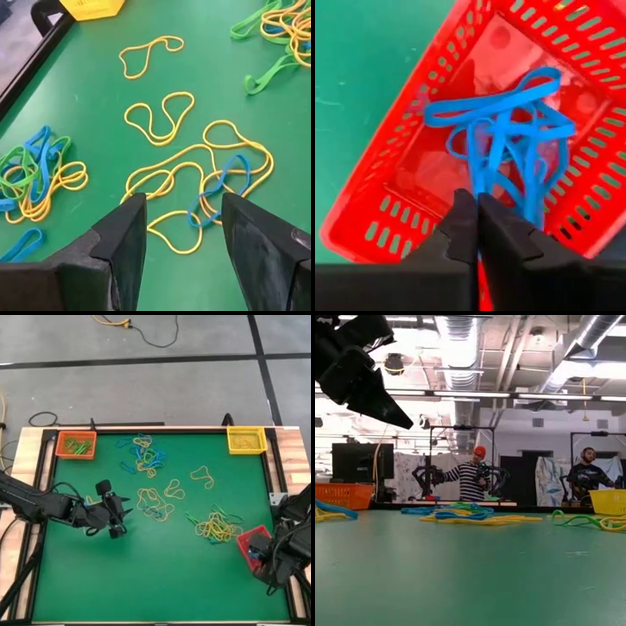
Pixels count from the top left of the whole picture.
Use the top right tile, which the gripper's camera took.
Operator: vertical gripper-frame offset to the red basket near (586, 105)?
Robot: Up: 26 millimetres
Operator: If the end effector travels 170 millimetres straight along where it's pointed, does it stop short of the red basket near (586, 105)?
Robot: No
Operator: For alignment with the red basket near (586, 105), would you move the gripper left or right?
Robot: Right
